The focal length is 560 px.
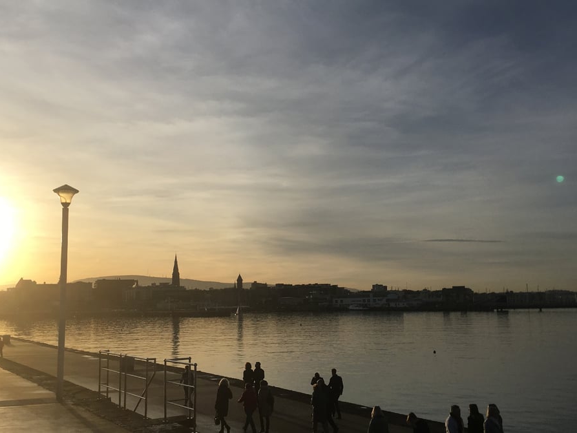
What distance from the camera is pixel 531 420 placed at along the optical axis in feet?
113

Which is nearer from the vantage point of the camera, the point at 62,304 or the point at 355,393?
the point at 62,304

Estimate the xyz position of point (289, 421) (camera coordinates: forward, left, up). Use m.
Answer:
(19.88, -0.02, -7.24)

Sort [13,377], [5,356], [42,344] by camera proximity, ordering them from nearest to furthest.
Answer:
[13,377] → [5,356] → [42,344]

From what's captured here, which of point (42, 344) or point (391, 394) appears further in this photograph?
point (42, 344)

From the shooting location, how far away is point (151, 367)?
115ft

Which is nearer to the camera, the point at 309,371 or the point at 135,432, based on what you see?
the point at 135,432

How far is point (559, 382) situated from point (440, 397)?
53.9 ft

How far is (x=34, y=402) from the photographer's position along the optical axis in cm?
1781

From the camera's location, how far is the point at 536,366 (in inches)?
2461

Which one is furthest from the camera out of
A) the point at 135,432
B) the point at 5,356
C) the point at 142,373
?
the point at 5,356

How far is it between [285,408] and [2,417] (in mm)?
10719

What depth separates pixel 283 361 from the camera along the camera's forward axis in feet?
217

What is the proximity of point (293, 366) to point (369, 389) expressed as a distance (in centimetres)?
1741

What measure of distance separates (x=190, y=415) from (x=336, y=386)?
5.78m

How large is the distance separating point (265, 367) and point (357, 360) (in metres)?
12.9

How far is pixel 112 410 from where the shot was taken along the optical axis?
55.9ft

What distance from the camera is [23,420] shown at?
1483cm

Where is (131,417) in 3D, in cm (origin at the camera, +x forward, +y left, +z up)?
(1588, 449, -576)

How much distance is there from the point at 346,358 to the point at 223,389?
55.6 meters

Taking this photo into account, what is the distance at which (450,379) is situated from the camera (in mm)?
51722

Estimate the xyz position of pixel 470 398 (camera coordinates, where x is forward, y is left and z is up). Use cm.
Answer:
(4216, -1344, -1350)

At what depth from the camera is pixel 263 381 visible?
17639 mm
